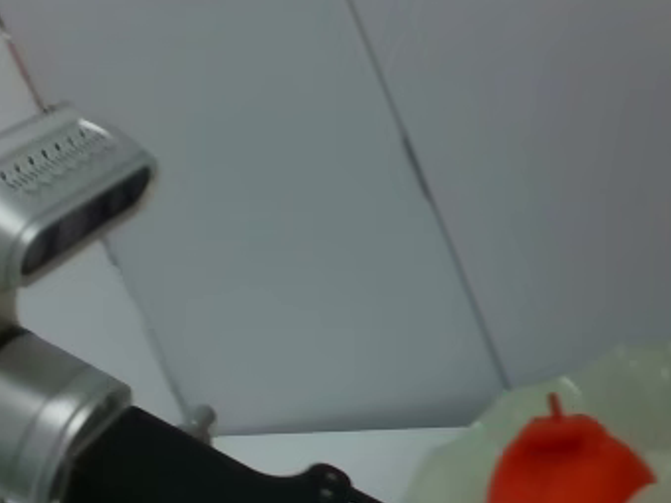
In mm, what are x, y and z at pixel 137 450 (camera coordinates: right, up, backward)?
(-74, -75, -448)

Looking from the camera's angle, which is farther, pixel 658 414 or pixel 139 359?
pixel 139 359

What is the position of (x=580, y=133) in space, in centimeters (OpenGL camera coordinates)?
(14.7, 7.0, -72.4)

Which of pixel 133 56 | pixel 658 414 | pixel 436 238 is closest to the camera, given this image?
pixel 658 414

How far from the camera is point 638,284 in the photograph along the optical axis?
743mm

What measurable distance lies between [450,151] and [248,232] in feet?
0.775

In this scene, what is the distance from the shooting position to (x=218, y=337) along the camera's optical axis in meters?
1.067

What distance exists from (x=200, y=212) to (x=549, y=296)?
338mm

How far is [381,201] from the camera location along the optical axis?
861mm

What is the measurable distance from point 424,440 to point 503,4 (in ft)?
1.055

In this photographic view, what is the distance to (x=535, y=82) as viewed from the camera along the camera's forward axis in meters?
0.730

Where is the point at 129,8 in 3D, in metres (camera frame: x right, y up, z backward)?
(-0.163, 0.191, -0.957)

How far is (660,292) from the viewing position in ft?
2.409

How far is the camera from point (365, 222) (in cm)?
88.2

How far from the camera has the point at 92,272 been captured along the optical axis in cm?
111.2

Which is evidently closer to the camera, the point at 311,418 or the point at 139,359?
the point at 311,418

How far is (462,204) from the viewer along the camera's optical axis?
0.812 meters

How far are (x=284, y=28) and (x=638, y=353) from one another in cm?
34.4

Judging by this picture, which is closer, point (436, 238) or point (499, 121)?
point (499, 121)

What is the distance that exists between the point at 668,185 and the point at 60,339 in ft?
1.965

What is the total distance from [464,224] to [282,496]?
41.0cm

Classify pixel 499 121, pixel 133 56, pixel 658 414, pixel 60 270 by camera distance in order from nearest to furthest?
1. pixel 658 414
2. pixel 499 121
3. pixel 133 56
4. pixel 60 270

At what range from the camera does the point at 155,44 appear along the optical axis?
955 millimetres
